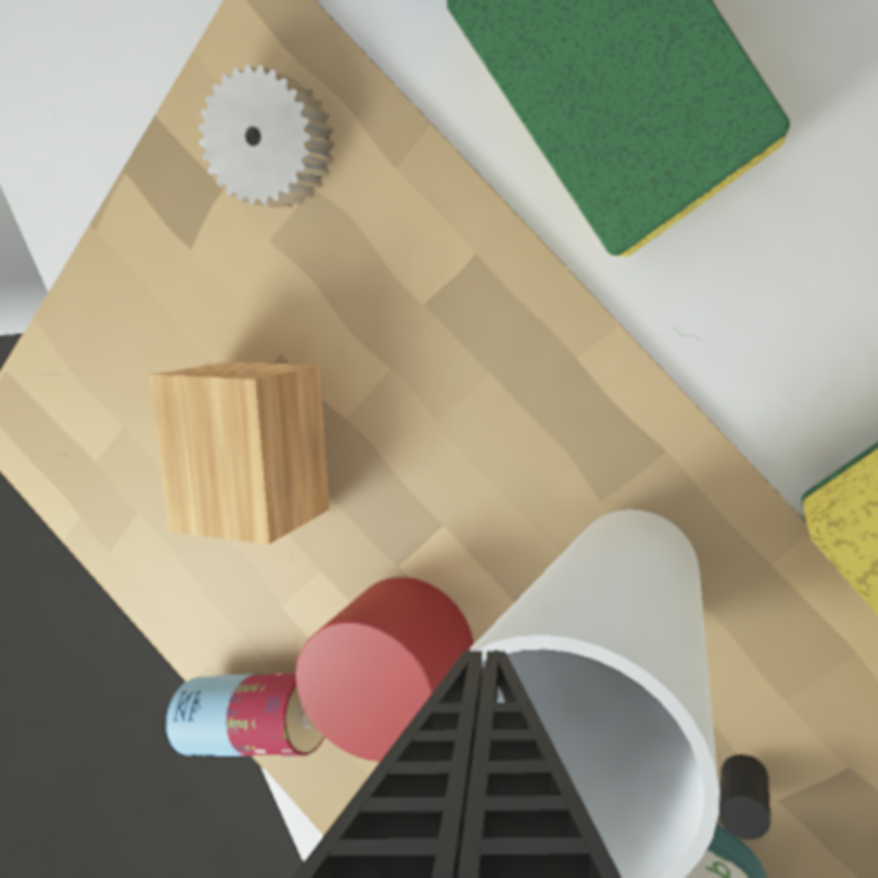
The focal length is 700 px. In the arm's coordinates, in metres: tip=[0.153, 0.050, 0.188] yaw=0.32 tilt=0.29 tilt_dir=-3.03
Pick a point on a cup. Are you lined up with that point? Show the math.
Cup: at (604, 712)
Spot straight below the gripper: (608, 475)
Offset right in the picture ≈ 0.009 m
Offset up in the picture ≈ -0.060 m
Picture right, in the arm's axes = (cos(yaw), sin(yaw)) = (cos(0.32), sin(0.32)) = (0.949, 0.315)
Picture up, in the arm's axes = (-sin(yaw), cos(yaw)) = (-0.315, 0.949)
Move = offset right * picture right + offset up * picture up = 0.009 * (0.949, 0.315) + (-0.060) * (-0.315, 0.949) = (0.027, -0.054) m
New position = tip + move = (0.153, 0.050) + (0.027, -0.054) = (0.180, -0.004) m
Distance to move = sqrt(0.027^2 + (-0.054)^2) = 0.060 m
Lined up (within 0.02 m)? 0.060 >= 0.02, so no
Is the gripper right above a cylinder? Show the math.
Cylinder: at (379, 663)
Spot straight below the gripper: (608, 475)
Offset right in the picture ≈ -0.075 m
Offset up in the picture ≈ -0.063 m
Picture right, in the arm's axes = (cos(yaw), sin(yaw)) = (cos(0.32), sin(0.32)) = (0.949, 0.315)
Picture up, in the arm's axes = (-sin(yaw), cos(yaw)) = (-0.315, 0.949)
Move = offset right * picture right + offset up * picture up = -0.075 * (0.949, 0.315) + (-0.063) * (-0.315, 0.949) = (-0.051, -0.083) m
New position = tip + move = (0.153, 0.050) + (-0.051, -0.083) = (0.102, -0.033) m
Distance to move = sqrt((-0.051)^2 + (-0.083)^2) = 0.097 m
Lined up (within 0.02 m)? 0.097 >= 0.02, so no
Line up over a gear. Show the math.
Gear: at (266, 138)
Spot straight below the gripper: (608, 475)
Offset right in the picture ≈ -0.118 m
Offset up in the picture ≈ 0.119 m
Picture right, in the arm's axes = (cos(yaw), sin(yaw)) = (cos(0.32), sin(0.32)) = (0.949, 0.315)
Picture up, in the arm's axes = (-sin(yaw), cos(yaw)) = (-0.315, 0.949)
Move = offset right * picture right + offset up * picture up = -0.118 * (0.949, 0.315) + 0.119 * (-0.315, 0.949) = (-0.149, 0.076) m
New position = tip + move = (0.153, 0.050) + (-0.149, 0.076) = (0.004, 0.126) m
Distance to move = sqrt((-0.149)^2 + 0.076^2) = 0.167 m
Lined up already (within 0.02 m)? 0.167 >= 0.02, so no
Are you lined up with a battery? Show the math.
Battery: at (242, 717)
Spot straight below the gripper: (608, 475)
Offset right in the picture ≈ -0.146 m
Offset up in the picture ≈ -0.103 m
Picture right, in the arm's axes = (cos(yaw), sin(yaw)) = (cos(0.32), sin(0.32)) = (0.949, 0.315)
Picture up, in the arm's axes = (-sin(yaw), cos(yaw)) = (-0.315, 0.949)
Move = offset right * picture right + offset up * picture up = -0.146 * (0.949, 0.315) + (-0.103) * (-0.315, 0.949) = (-0.106, -0.144) m
New position = tip + move = (0.153, 0.050) + (-0.106, -0.144) = (0.047, -0.094) m
Distance to move = sqrt((-0.106)^2 + (-0.144)^2) = 0.179 m
Lined up (within 0.02 m)? 0.179 >= 0.02, so no
